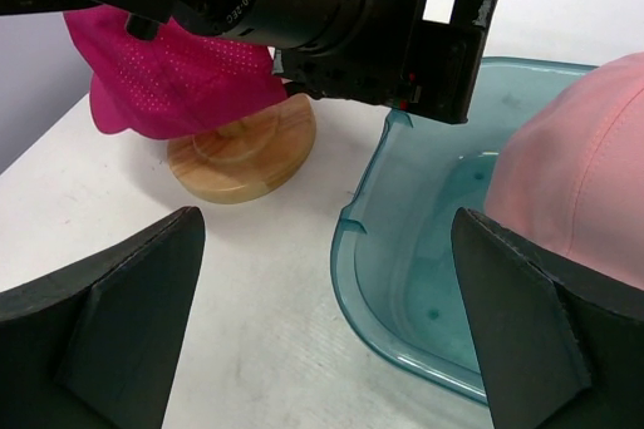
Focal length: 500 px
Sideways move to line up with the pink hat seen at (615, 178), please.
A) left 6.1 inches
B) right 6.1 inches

B

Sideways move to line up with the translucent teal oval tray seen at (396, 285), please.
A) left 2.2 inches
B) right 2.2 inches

B

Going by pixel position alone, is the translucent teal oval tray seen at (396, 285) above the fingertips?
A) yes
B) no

B

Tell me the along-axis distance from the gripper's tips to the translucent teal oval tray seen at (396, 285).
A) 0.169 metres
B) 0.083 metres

B

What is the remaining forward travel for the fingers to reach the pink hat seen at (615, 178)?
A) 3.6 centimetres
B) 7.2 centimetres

B

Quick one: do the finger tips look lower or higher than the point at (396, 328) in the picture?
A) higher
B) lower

A

